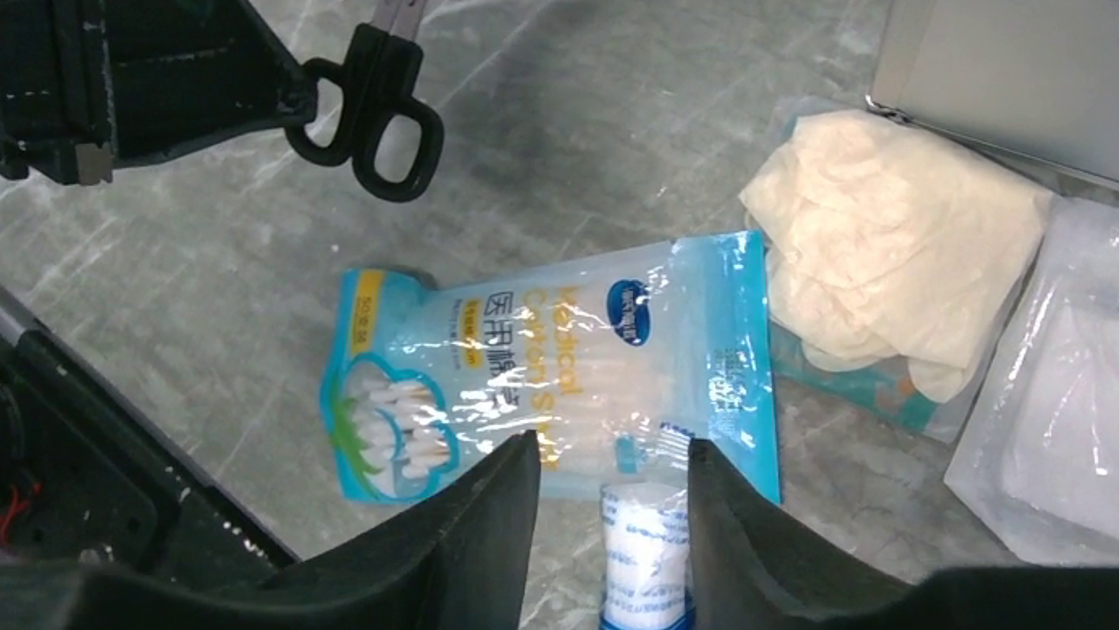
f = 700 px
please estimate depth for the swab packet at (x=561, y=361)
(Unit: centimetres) 24.5
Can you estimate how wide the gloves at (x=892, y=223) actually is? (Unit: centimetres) 8.8
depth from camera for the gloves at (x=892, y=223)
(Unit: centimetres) 21.6
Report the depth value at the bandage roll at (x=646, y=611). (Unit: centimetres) 22.3
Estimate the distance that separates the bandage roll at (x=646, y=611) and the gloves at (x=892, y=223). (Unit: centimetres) 14.4
